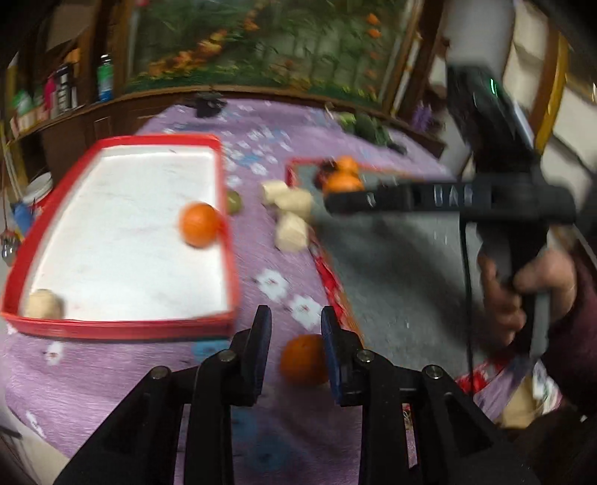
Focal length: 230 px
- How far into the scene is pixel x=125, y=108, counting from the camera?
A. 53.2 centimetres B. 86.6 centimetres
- B. 86.6 centimetres
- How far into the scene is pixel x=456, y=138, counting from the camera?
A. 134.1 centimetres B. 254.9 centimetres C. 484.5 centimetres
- A. 134.1 centimetres
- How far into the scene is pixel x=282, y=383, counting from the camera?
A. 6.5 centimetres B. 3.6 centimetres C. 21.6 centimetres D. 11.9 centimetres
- D. 11.9 centimetres
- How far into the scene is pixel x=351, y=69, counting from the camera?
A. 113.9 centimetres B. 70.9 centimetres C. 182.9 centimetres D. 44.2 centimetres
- A. 113.9 centimetres
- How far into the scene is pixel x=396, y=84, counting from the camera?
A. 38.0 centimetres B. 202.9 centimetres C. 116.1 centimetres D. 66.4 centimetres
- C. 116.1 centimetres
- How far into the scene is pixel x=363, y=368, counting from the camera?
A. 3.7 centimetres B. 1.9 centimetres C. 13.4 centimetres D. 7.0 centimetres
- D. 7.0 centimetres
